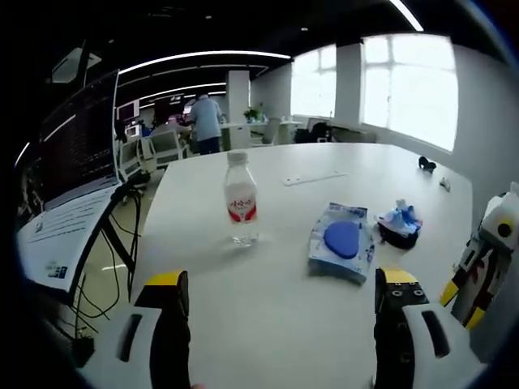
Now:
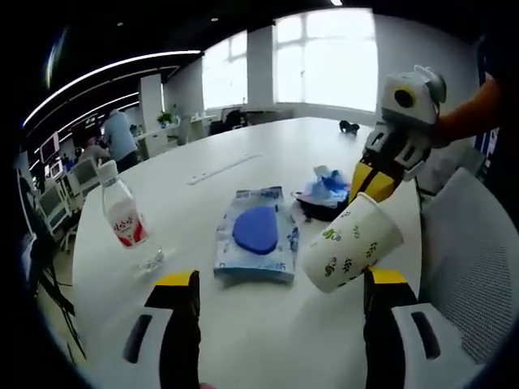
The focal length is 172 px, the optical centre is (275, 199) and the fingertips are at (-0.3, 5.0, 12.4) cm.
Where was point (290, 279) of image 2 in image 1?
[363, 281]
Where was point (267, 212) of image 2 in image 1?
[352, 227]
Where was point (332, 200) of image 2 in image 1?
[405, 231]
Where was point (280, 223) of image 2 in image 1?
[362, 238]
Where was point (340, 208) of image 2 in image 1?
[410, 239]
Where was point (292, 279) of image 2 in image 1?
[364, 282]
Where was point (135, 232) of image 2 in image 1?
[248, 213]
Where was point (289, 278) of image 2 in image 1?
[362, 280]
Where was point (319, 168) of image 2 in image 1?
[400, 201]
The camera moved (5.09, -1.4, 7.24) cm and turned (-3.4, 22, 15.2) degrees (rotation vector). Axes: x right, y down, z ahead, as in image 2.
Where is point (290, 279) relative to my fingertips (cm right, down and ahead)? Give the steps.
Match in image 1: (363, 281)
Lens distortion: too large to triangulate
Depth ~ 20.1 cm
Right of the camera ~ 1.9 cm
Down from the camera ~ 10.0 cm
From the fingertips = (right, down, depth) - fingertips = (1.9, 10.0, 20.1) - (-0.3, 5.0, 12.4) = (2.2, 5.0, 7.7) cm
Would closing now pinch that exact spot? no
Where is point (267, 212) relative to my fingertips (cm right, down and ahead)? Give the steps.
Match in image 1: (352, 227)
Lens distortion: too large to triangulate
Depth ~ 32.0 cm
Right of the camera = (x - centre x) * depth / focal length = (267 - 275) * 32.0 / 172 = -1.5 cm
Down from the camera = (y - centre y) * depth / focal length = (212 - 199) * 32.0 / 172 = 2.4 cm
From the fingertips = (right, down, depth) - fingertips = (-1.5, 2.4, 32.0) - (-0.3, 5.0, 12.4) = (-1.2, -2.6, 19.6) cm
Would closing now pinch that exact spot? no
